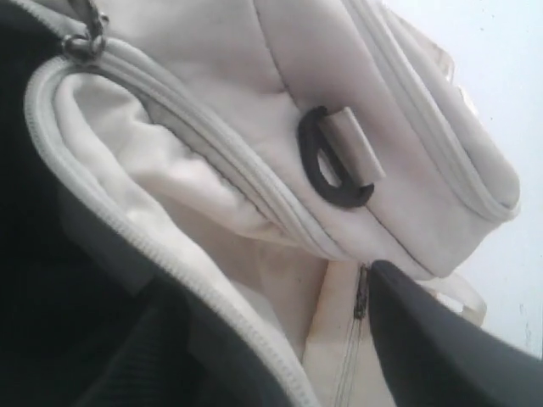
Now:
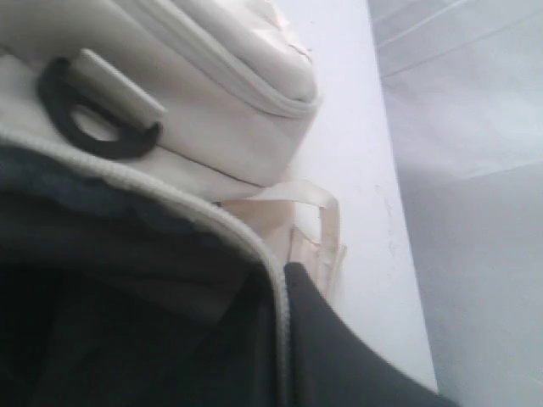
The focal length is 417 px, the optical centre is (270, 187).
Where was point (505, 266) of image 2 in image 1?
out of view
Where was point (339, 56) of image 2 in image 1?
[524, 167]
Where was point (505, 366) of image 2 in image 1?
out of view
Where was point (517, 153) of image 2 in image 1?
out of view
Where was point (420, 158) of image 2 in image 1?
out of view
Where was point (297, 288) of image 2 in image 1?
on the gripper
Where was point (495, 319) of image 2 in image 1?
out of view
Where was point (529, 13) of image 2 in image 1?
out of view
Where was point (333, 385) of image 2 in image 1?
on the gripper
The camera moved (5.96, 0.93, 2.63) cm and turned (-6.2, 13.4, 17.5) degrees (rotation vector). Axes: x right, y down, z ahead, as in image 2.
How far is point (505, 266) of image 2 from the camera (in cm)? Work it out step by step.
Match in image 1: out of view, so can't triangulate
Estimated depth ~ 49.2 cm
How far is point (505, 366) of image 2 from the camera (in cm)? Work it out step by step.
Match in image 1: out of view, so can't triangulate
Estimated depth ~ 51.0 cm
